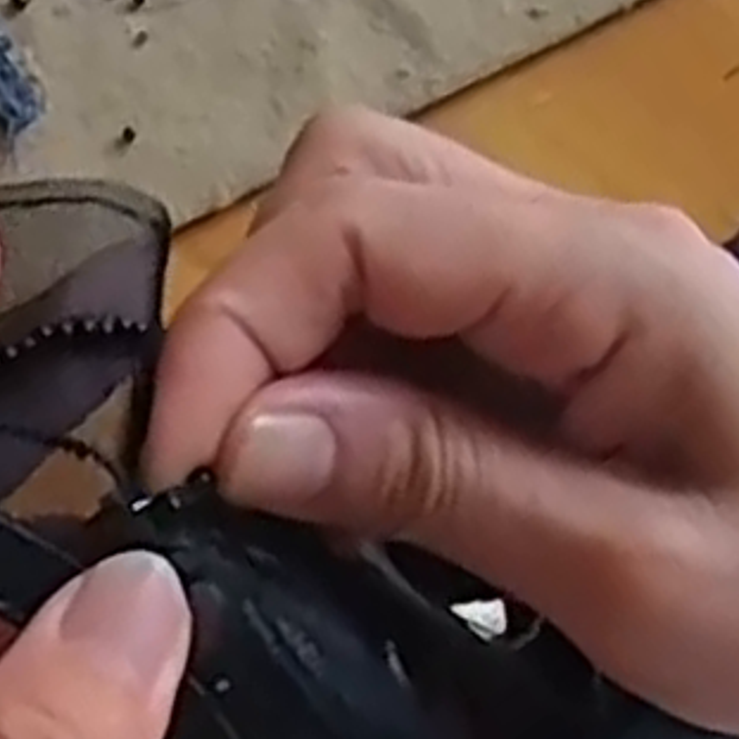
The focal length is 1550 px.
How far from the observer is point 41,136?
1.360ft

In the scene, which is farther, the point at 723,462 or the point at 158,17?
the point at 158,17

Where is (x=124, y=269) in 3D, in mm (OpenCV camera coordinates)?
(-32, -13, 201)

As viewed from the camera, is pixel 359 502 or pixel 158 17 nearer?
pixel 359 502

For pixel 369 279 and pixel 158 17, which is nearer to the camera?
pixel 369 279

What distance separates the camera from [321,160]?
0.703 feet

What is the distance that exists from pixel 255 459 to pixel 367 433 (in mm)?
16

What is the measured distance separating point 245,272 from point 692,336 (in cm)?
5.7

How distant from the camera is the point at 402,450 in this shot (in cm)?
20.4

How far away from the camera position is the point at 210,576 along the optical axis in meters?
0.195

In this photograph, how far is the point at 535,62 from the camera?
420mm

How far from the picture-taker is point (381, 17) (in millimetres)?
421

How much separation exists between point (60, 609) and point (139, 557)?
0.036ft

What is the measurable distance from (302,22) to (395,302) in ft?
0.791

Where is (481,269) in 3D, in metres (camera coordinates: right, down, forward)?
(0.014, -0.013, 0.195)

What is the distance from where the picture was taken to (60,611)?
0.604 feet

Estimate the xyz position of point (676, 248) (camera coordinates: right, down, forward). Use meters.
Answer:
(0.040, -0.016, 0.201)

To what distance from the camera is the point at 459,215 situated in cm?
19.7

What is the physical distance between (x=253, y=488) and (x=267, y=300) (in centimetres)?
2.4

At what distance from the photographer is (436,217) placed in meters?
0.196
